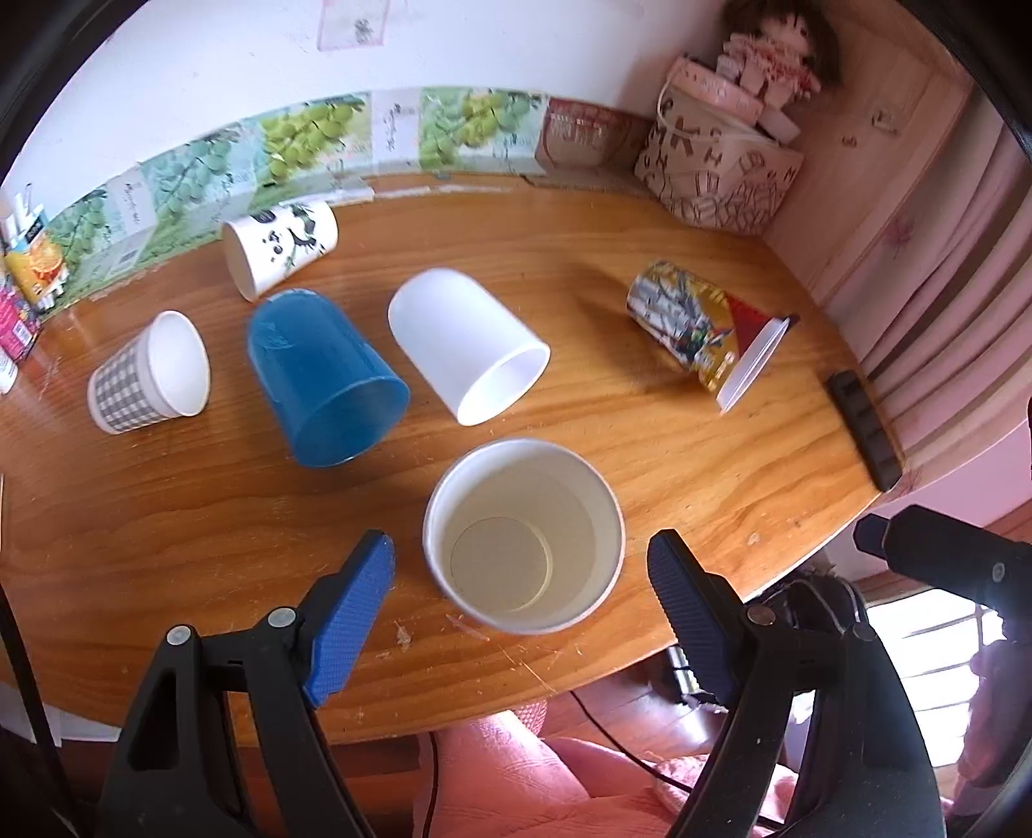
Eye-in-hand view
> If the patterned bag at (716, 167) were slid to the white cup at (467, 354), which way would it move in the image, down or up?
down
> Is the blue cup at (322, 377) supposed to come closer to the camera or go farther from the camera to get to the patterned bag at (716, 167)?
farther
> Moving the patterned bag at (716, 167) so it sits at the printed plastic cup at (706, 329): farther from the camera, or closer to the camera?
closer
